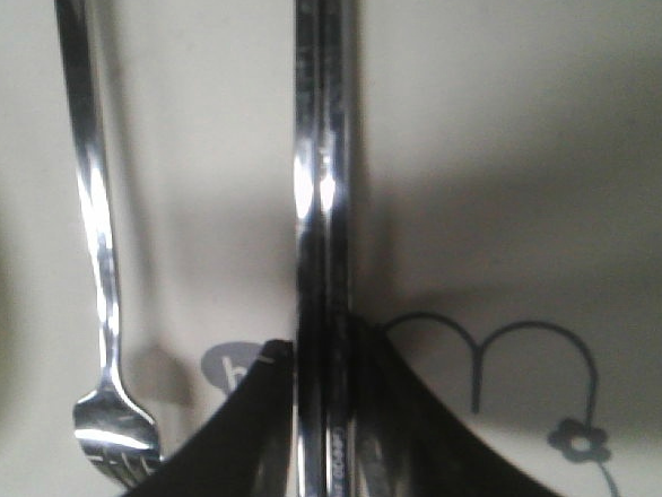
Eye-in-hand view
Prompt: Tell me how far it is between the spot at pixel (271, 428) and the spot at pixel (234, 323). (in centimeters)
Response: 5.2 centimeters

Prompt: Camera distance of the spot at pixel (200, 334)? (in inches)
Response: 5.4 inches

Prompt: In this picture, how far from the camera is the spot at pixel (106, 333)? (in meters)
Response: 0.134 meters

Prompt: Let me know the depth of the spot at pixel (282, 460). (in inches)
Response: 3.5 inches

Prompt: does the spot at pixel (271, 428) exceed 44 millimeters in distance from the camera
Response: yes

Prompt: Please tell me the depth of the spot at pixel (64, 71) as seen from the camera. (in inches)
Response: 4.6 inches

